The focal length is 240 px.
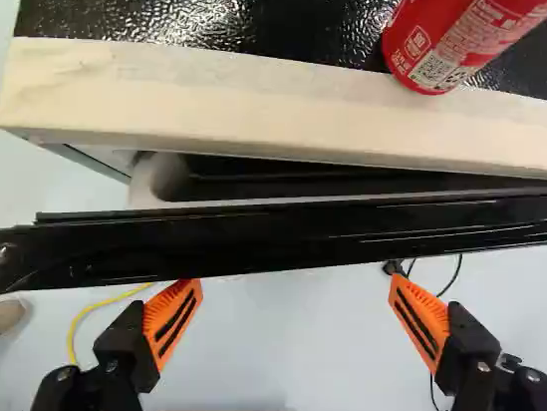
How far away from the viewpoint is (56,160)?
915 mm

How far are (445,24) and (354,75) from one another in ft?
0.166

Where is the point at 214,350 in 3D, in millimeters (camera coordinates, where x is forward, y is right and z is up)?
(842, -214, -530)

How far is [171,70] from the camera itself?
0.462 ft

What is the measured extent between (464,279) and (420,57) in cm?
120.0

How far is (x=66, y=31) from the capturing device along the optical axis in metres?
0.145

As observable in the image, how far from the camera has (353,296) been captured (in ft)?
3.000

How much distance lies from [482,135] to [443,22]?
80 mm

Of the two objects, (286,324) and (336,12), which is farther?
(286,324)

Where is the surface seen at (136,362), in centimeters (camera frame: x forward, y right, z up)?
(11.0, -6.4, -7.4)

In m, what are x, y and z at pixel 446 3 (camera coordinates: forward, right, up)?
(0.100, 0.073, 0.085)

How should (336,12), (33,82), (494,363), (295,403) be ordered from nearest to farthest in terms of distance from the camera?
(494,363), (33,82), (336,12), (295,403)

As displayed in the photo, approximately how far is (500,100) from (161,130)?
213mm

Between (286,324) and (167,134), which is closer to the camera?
(167,134)

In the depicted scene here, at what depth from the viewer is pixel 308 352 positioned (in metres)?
0.865

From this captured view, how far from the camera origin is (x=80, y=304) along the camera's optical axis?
842mm

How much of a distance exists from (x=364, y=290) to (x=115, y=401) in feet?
3.206

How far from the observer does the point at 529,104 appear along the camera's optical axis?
152mm

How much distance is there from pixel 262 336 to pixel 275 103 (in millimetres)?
909

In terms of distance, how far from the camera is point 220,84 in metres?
0.141

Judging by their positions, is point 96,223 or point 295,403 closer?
point 96,223

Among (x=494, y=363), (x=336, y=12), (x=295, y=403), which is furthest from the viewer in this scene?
(x=295, y=403)

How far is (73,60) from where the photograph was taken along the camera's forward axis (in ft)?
0.451
